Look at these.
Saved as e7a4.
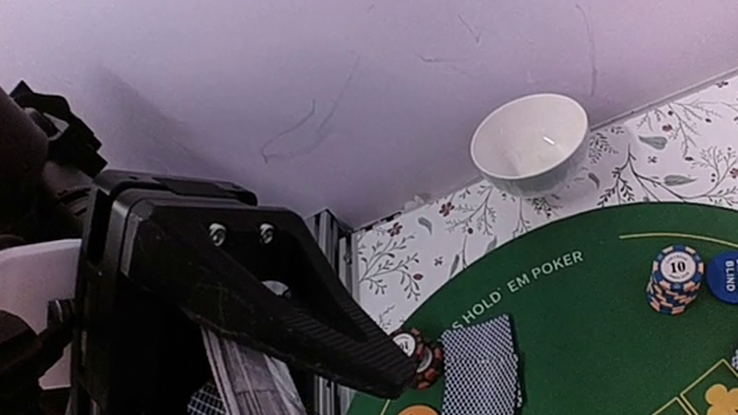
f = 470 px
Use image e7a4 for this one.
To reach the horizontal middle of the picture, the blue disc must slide left.
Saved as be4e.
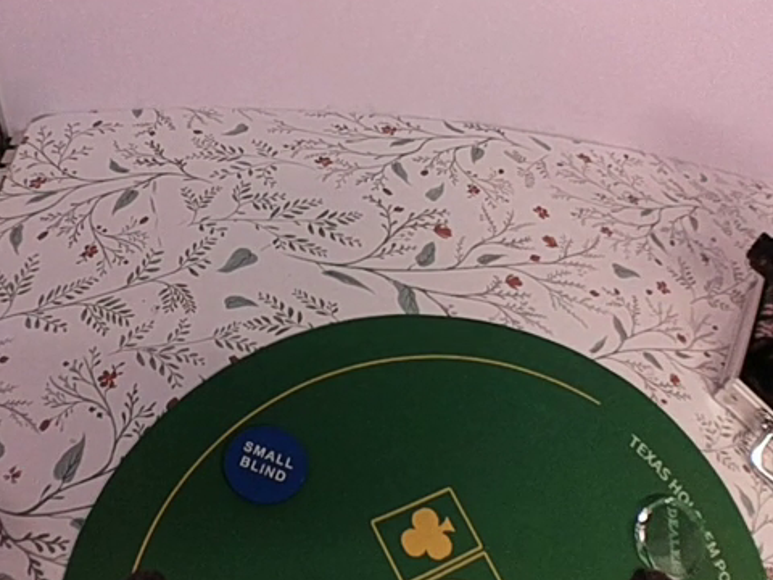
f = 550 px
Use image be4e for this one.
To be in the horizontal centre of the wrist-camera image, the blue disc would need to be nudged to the right.
